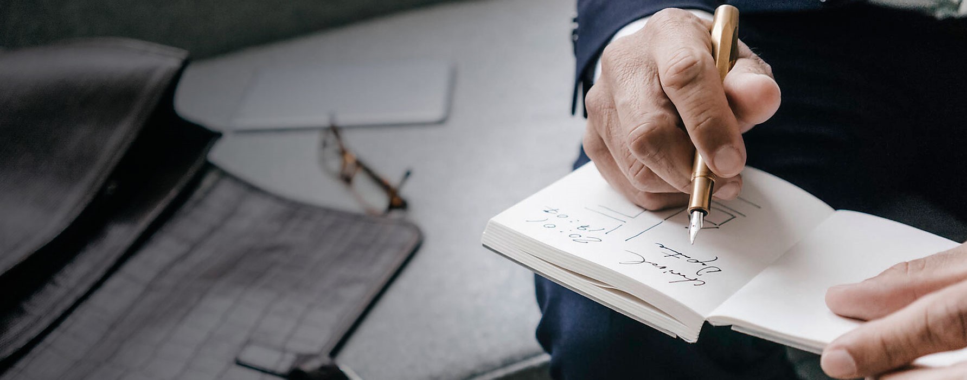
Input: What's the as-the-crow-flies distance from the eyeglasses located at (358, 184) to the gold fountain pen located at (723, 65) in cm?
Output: 35.4 centimetres
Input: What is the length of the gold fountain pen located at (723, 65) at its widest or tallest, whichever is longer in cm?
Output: 10.7 centimetres
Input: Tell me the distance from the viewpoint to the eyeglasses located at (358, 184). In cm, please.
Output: 58.6 centimetres
